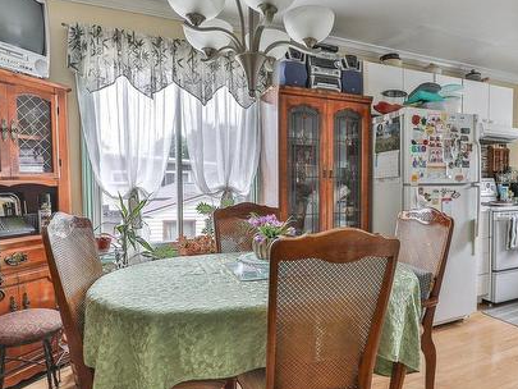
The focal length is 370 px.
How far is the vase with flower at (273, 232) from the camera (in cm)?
173.0
